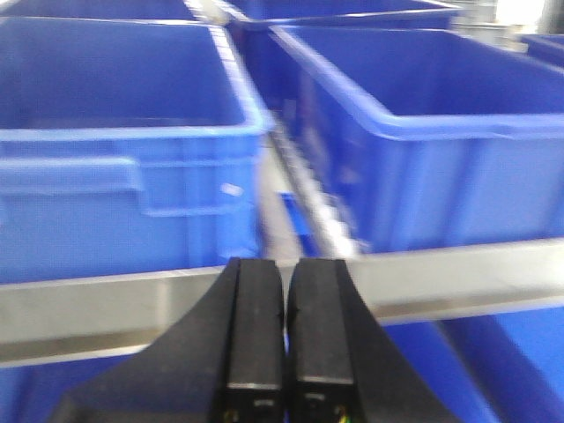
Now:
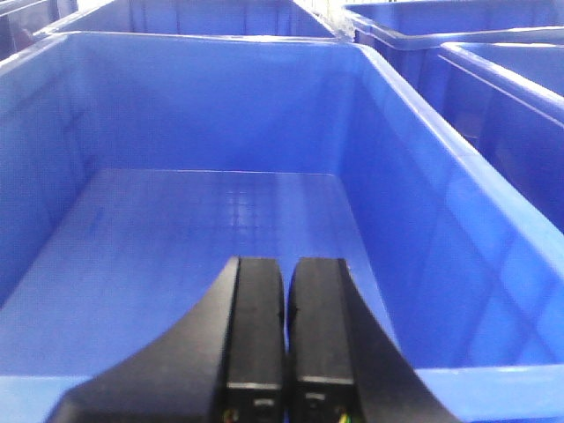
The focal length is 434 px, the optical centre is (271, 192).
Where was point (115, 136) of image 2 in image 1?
[43, 93]
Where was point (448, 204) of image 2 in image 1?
[232, 104]
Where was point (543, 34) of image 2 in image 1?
[349, 20]
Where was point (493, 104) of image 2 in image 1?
[294, 63]
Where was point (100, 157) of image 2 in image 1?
[32, 110]
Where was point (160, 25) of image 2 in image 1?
[73, 14]
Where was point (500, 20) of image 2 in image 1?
[346, 11]
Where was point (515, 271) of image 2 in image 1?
[241, 120]
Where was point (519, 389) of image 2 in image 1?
[202, 131]
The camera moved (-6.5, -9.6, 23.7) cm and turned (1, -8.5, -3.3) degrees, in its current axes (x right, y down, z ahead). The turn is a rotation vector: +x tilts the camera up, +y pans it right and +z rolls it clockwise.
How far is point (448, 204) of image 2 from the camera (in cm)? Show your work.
Same point in image 1: (232, 104)
Lens distortion: small
Without the rotation = (232, 104) rotated by (-1, 8.5, 3.3) degrees = (301, 112)
Parallax in x = 301 - 448 = -147 px
Pixels from centre = 301 - 271 = 30 px
Depth = (focal length × move right - pixels from centre × move ahead) / parallax = (434 × (-6.5) - 30 × 23.7) / (-147) = (-2821 - 711) / (-147) = -3532 / (-147) = 24.0 cm
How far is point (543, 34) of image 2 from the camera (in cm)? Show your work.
Same point in image 1: (349, 20)
Lens distortion: small
Without the rotation = (349, 20) rotated by (-1, 8.5, 3.3) degrees = (427, 29)
Parallax in x = 427 - 543 = -116 px
Pixels from centre = 427 - 271 = 156 px
Depth = (focal length × move right - pixels from centre × move ahead) / parallax = (434 × (-6.5) - 156 × 23.7) / (-116) = (-2821 - 3697.2) / (-116) = -6518.2 / (-116) = 56.2 cm
